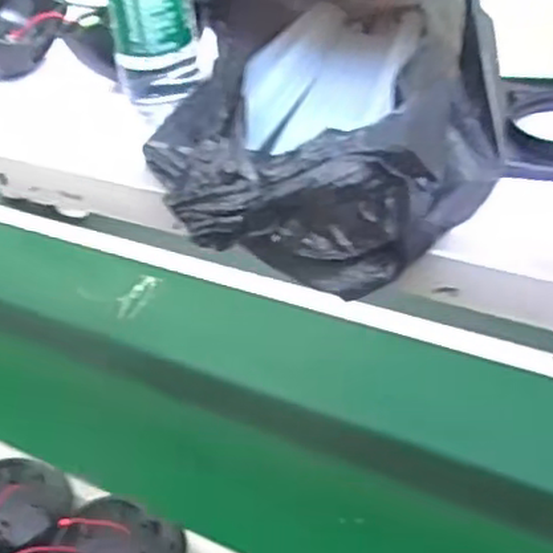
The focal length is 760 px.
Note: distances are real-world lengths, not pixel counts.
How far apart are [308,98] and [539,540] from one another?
685 mm

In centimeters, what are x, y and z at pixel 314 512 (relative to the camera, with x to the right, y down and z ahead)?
(5.8, 36.2, 118.2)

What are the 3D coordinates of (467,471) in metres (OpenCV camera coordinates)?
(0.257, 0.263, 1.051)

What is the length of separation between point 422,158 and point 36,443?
41.16 inches

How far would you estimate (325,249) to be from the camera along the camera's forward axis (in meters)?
0.46

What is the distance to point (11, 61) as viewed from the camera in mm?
674

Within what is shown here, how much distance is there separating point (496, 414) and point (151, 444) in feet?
1.82

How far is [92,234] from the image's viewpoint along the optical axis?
1395mm

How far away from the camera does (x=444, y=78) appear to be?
1.445ft

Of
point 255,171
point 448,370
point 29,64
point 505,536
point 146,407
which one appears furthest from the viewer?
point 146,407

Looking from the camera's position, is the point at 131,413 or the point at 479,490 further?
the point at 131,413

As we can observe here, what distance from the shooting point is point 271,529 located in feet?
3.96

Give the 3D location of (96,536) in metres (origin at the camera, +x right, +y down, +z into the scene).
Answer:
(-0.189, 0.271, 0.790)

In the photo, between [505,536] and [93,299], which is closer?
[505,536]

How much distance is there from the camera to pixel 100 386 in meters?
1.30

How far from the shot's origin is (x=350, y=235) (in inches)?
17.76

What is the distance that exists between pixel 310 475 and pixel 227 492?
147 mm

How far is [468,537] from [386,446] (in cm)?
16.4

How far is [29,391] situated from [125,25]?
90.1 centimetres

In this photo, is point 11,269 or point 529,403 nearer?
point 529,403

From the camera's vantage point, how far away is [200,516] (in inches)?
49.07

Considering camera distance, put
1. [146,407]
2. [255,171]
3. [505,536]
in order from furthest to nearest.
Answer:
[146,407] → [505,536] → [255,171]

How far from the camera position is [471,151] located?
18.92 inches
